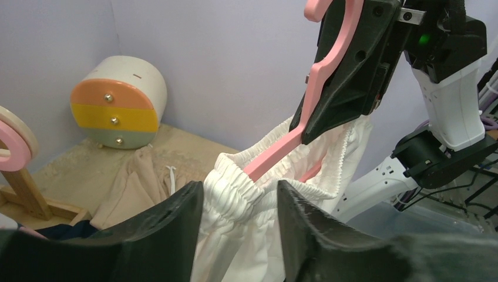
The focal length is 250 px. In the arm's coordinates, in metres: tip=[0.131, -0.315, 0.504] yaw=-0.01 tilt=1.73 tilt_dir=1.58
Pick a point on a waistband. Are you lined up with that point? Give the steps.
Waistband: pixel (234, 191)
Going straight down, the gripper lands at: (236, 210)
Offset right in the picture ≈ -0.002 m
Offset up in the picture ≈ 0.009 m
Picture right, in the arm's axes = (cos(yaw), sin(yaw)) = (cos(-0.01), sin(-0.01)) = (1.000, -0.010)
Picture up, in the arm's axes = (-sin(yaw), cos(yaw)) = (0.010, 1.000)
Move = offset right * picture right + offset up * picture up = -0.002 * (1.000, -0.010) + 0.009 * (0.010, 1.000) = (-0.002, 0.009) m
New position = tip + move = (0.131, -0.315) + (-0.002, 0.009) = (0.129, -0.306) m
Distance to move = sqrt((-0.002)^2 + 0.009^2) = 0.009 m
Lined up (within 0.02 m)? 0.009 < 0.02, so yes
